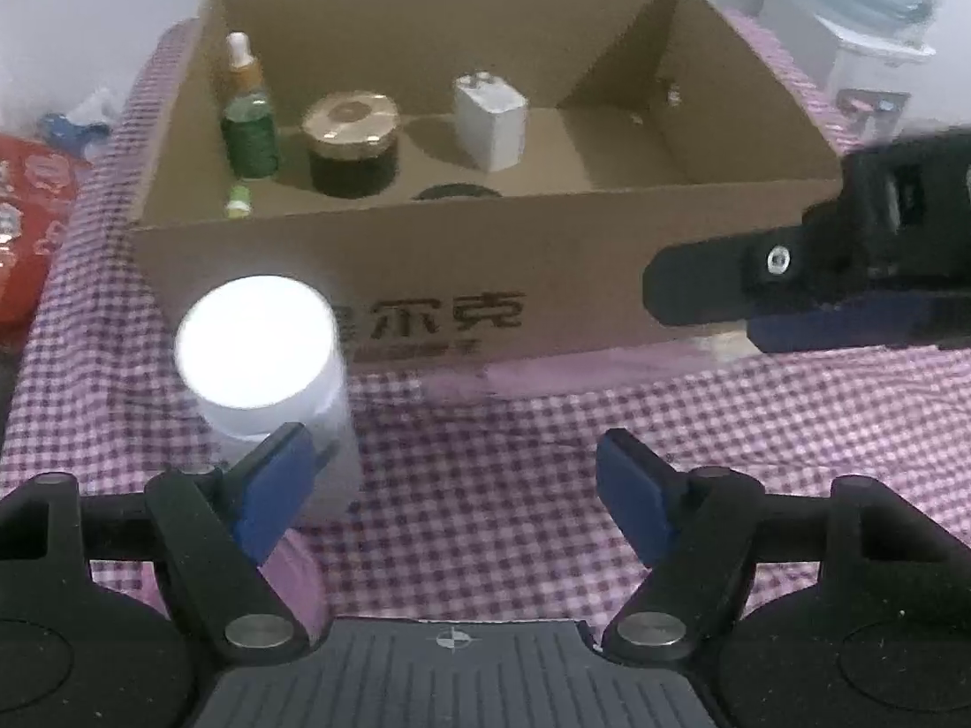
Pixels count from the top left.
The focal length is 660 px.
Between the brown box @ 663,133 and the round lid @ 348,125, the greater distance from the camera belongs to the brown box.
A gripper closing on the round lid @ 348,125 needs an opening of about 5.4 centimetres.
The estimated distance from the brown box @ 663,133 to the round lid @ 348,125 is 21.8 centimetres.
